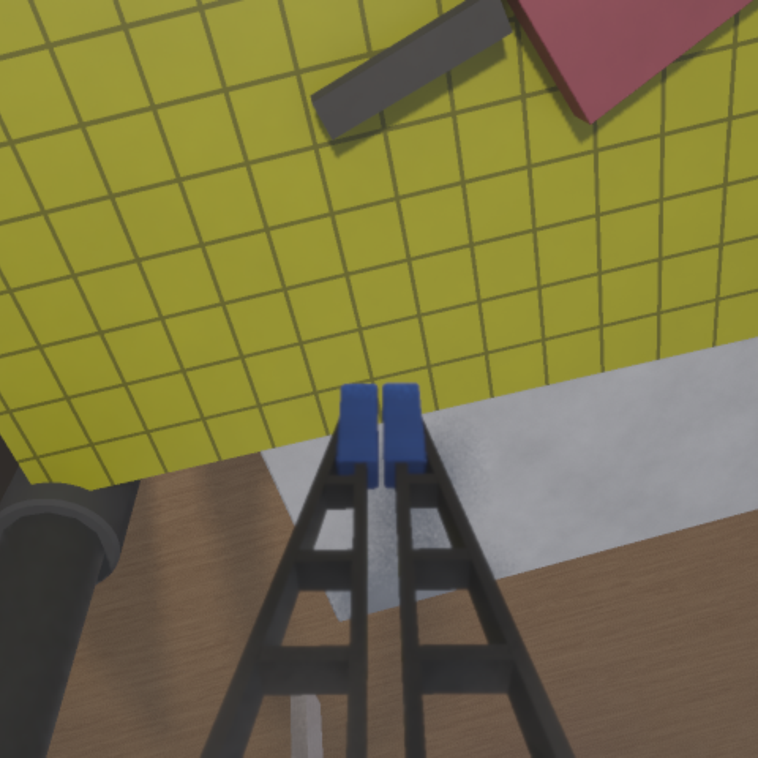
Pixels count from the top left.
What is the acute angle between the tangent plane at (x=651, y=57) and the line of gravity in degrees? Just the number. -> 90
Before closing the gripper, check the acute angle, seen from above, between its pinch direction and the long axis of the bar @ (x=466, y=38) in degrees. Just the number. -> 27
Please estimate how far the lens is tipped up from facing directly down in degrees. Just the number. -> 32
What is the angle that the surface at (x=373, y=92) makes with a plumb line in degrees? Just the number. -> 90
